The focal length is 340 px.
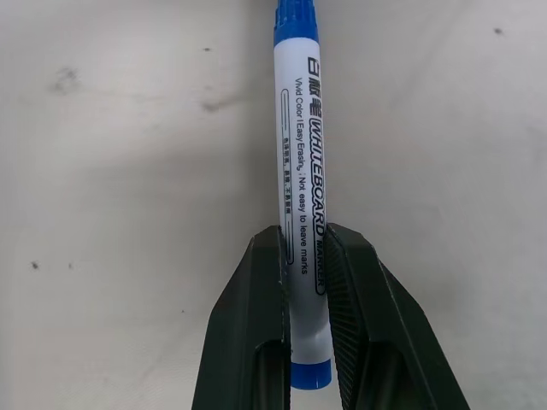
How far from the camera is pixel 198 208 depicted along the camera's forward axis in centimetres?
11.0

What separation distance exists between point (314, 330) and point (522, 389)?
0.070 m

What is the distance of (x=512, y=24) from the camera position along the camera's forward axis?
0.105 meters

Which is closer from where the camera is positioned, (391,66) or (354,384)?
(354,384)

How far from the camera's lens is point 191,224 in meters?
0.110

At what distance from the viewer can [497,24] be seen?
105mm

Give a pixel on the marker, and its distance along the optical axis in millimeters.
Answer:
[300,197], 92 millimeters

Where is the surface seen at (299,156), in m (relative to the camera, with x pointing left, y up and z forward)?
(-0.007, 0.014, 0.093)

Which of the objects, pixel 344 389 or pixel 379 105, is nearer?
pixel 344 389

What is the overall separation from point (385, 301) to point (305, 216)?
0.110ft

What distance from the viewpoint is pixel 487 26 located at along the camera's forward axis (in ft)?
0.346

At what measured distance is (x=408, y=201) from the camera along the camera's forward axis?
10.5cm

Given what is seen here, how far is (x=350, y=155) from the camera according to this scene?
0.105 m

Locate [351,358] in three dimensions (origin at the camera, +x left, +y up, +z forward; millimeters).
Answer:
(-15, -30, 66)

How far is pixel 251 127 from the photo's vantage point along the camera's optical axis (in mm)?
108

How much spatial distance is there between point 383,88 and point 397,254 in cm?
5.2

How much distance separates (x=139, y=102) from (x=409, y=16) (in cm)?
9.3

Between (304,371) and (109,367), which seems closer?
(304,371)
